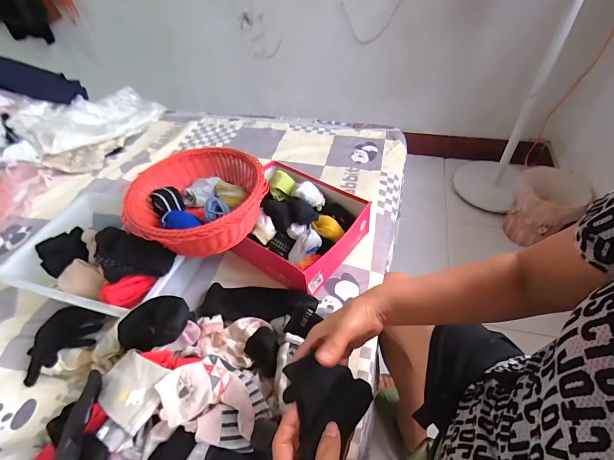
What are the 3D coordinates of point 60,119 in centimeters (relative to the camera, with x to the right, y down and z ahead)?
(-80.3, -36.1, 111.2)

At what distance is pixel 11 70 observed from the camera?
3.919 ft

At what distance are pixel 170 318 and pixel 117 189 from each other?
68.2cm

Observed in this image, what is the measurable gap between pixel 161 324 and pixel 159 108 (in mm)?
1102

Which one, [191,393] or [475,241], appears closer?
[191,393]

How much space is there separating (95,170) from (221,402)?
36.26 inches

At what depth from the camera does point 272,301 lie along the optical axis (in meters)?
0.694

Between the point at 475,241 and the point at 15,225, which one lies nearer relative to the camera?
the point at 15,225

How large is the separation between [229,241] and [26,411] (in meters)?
0.466

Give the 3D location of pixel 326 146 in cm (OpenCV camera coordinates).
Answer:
(6.8, -27.8, 110.1)

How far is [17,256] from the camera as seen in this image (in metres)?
0.716

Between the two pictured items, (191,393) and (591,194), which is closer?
(191,393)

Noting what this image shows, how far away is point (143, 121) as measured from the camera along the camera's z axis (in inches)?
47.71

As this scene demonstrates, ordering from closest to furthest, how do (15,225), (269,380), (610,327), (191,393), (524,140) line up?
1. (610,327)
2. (191,393)
3. (269,380)
4. (15,225)
5. (524,140)

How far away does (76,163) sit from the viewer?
1.071m

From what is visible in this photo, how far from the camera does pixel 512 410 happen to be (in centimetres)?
31.5

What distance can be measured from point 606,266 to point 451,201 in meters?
1.297

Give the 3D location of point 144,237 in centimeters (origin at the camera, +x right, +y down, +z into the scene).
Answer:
(-29.5, 1.4, 60.8)

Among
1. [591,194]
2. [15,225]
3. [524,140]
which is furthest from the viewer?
[524,140]

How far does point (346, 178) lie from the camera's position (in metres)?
0.961

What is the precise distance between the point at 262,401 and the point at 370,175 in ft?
2.220

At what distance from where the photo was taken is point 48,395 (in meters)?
0.609

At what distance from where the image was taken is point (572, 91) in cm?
128.0
